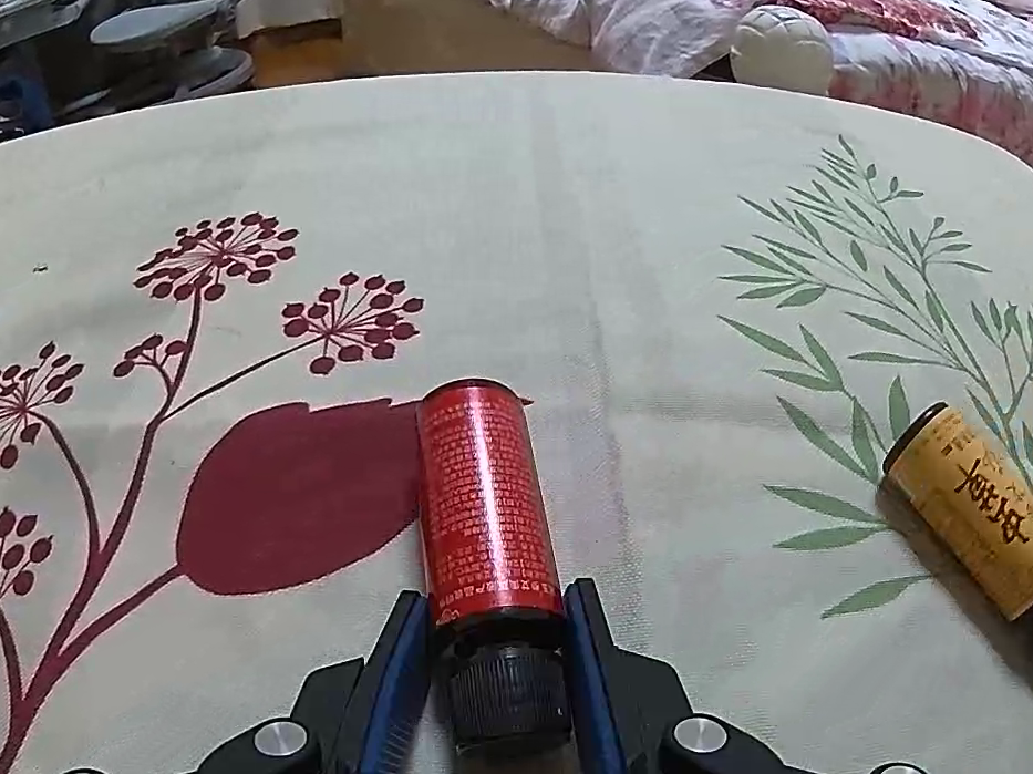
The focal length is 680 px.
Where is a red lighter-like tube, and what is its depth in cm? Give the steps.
Location: (487, 545)
Edge pixels: (428, 573), (552, 557)
Size in the image = √((552 - 428)² + (573 - 557)²) = 125 px
Real size ≈ 2.2 cm
Distance from the camera = focal length × real size / size in the image = 680 × 2.2 / 125 = 12.0 cm
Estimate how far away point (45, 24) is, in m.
1.32
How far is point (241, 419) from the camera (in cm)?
16.4
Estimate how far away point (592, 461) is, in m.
0.15
